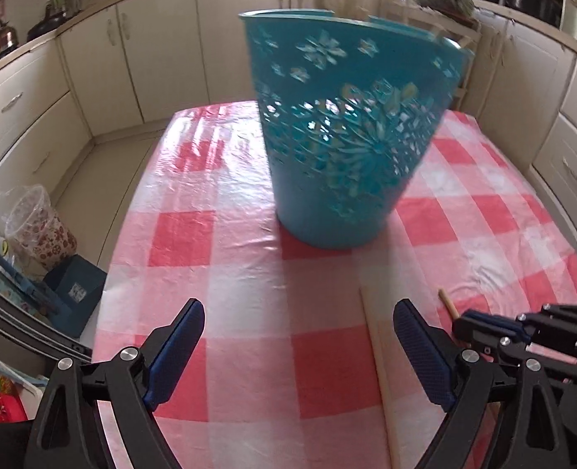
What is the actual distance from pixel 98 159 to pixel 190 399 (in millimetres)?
1385

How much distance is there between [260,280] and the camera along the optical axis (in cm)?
18.1

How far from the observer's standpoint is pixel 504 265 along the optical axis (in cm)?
18.1

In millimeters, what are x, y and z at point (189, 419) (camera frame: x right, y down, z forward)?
(-62, 113, 117)

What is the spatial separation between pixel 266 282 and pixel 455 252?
16.7cm

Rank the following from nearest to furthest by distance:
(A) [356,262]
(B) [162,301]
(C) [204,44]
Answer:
1. (B) [162,301]
2. (A) [356,262]
3. (C) [204,44]

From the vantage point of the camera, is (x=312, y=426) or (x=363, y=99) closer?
(x=363, y=99)

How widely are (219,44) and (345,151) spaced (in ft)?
3.512

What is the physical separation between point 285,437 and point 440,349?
0.106 m

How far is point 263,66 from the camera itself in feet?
0.339

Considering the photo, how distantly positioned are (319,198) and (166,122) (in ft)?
4.146

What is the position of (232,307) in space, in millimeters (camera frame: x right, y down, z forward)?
(-38, 50, 168)

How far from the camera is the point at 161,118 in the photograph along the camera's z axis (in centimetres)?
107.3

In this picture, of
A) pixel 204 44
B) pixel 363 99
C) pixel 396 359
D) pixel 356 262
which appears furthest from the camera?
pixel 204 44

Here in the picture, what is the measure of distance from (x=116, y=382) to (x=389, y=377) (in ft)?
0.490

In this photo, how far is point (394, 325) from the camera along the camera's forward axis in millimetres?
105

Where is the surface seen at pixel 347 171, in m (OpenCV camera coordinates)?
(0.031, -0.033, 0.129)

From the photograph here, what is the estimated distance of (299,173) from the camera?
0.474ft

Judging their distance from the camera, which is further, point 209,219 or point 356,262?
point 209,219

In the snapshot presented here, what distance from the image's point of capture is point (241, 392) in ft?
0.432

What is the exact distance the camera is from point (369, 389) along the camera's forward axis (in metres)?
0.132

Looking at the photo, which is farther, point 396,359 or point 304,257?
point 304,257

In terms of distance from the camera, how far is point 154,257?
0.188 metres
